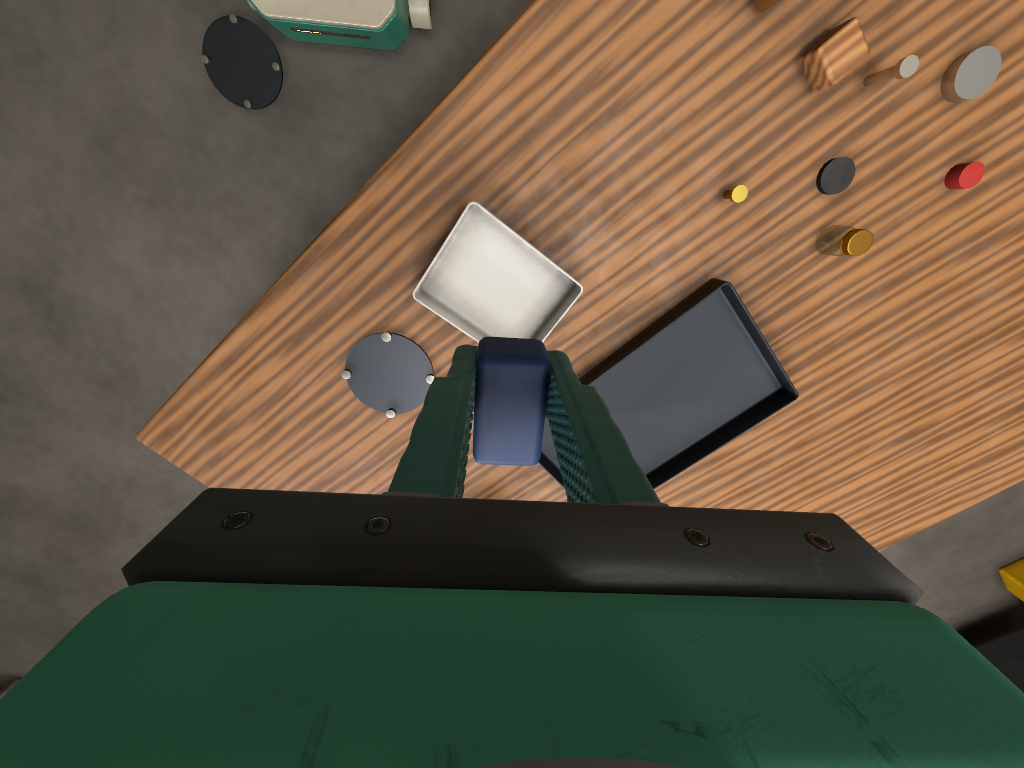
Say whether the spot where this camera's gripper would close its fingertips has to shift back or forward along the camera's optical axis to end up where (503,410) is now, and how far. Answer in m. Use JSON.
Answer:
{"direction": "back", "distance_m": 0.023}

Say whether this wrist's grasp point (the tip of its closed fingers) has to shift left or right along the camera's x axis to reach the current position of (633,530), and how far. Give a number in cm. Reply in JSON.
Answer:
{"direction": "right", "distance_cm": 2.4}

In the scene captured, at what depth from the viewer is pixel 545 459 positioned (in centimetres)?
74.1

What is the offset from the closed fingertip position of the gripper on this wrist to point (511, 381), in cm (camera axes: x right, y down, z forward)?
(0.1, 0.7, -2.9)

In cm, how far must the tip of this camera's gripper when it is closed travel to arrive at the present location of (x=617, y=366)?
50.3

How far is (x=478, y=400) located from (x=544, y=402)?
1.23 inches

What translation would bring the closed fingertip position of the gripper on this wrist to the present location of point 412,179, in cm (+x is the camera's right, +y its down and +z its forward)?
(-14.0, -28.2, 34.6)

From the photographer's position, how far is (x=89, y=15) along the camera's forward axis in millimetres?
1092

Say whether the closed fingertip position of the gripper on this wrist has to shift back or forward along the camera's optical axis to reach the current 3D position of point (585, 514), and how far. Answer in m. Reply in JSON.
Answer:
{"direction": "back", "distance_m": 0.132}

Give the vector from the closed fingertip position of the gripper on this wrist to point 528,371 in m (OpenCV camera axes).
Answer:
(0.008, 0.002, -0.031)

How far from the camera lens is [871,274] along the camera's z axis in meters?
0.627

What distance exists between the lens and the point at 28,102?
1.168 m

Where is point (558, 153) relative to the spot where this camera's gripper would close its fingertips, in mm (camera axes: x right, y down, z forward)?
(66, -314, 338)

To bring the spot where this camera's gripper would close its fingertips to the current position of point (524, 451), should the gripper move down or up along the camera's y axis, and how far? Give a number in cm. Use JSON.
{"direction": "down", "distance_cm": 4.2}

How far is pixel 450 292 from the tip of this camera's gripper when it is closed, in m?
0.442

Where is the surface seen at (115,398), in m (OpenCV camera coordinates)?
(-1.589, 0.058, 1.567)

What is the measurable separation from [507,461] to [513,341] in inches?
2.38

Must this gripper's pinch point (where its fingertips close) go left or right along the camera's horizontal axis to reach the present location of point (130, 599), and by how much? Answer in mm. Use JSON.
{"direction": "left", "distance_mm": 51}

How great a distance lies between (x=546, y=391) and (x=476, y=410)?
0.034 m

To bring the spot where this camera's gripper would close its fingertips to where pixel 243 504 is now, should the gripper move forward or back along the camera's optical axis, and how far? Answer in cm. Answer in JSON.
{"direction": "back", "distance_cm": 13.7}
